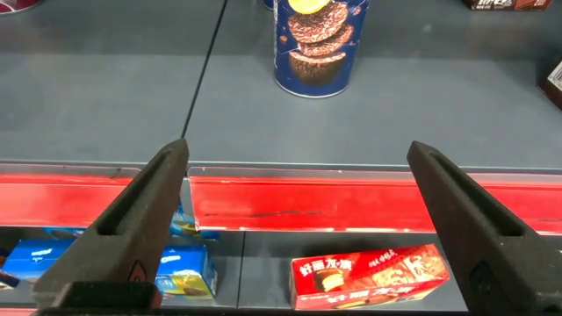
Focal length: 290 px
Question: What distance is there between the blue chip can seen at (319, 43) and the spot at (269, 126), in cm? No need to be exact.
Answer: 7 centimetres

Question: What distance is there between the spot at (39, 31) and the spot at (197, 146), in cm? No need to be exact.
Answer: 25 centimetres

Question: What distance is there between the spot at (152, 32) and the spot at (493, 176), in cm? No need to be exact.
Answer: 33 centimetres

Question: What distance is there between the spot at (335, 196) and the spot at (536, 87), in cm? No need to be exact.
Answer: 20 centimetres

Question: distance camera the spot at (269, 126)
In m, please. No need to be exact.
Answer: 0.21 metres

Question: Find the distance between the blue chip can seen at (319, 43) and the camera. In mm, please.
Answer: 198 millimetres

